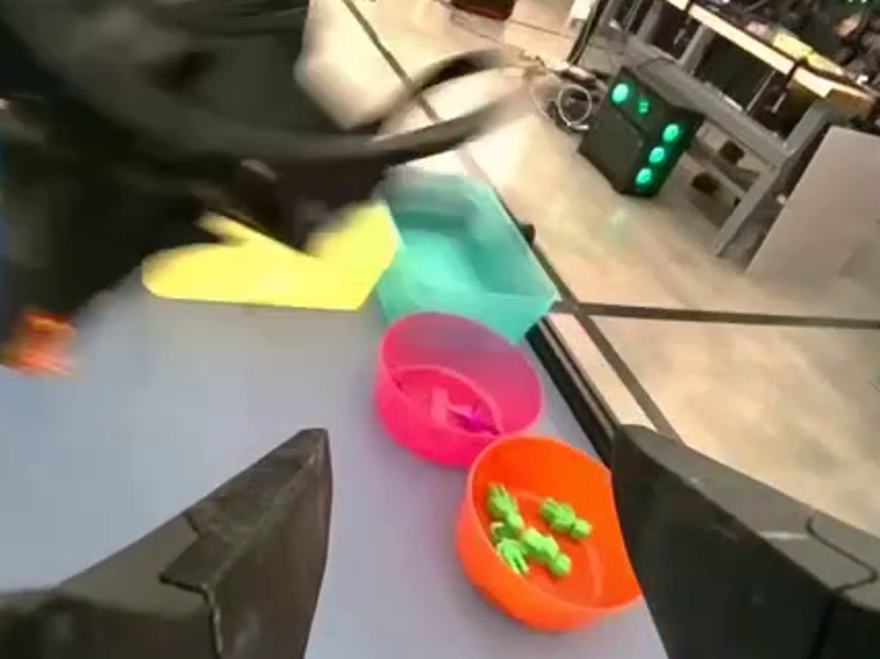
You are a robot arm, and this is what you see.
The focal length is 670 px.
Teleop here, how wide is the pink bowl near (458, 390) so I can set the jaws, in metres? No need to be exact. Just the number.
0.11

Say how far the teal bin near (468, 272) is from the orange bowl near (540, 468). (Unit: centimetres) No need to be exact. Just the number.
25

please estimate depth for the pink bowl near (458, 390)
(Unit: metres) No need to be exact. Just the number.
0.50

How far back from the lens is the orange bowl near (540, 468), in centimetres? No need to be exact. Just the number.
44

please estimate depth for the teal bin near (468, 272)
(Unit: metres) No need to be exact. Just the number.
0.63

